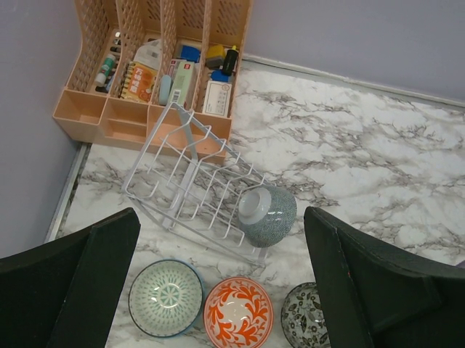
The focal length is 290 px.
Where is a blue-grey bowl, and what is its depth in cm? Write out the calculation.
Position in the image: (267, 215)
Edges: (267, 185), (267, 247)
Span in pixels = 247 − 185 = 62 px
True span ≈ 10.4 cm
Distance = focal length × true span ÷ span in pixels = 290 × 10.4 ÷ 62 = 48.6 cm
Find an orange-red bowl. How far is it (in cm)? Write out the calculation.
Position in the image: (238, 313)
Edges: (203, 312), (272, 312)
Span in pixels = 272 − 203 = 69 px
True span ≈ 11.4 cm
Distance = focal length × true span ÷ span in pixels = 290 × 11.4 ÷ 69 = 47.9 cm
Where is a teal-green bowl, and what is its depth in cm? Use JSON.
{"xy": [166, 297], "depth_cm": 49.5}
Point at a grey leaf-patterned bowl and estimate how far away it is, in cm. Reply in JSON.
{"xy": [305, 326], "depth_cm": 51.9}
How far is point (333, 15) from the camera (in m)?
0.605
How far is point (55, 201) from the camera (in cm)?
56.6
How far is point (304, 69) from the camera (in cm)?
73.6
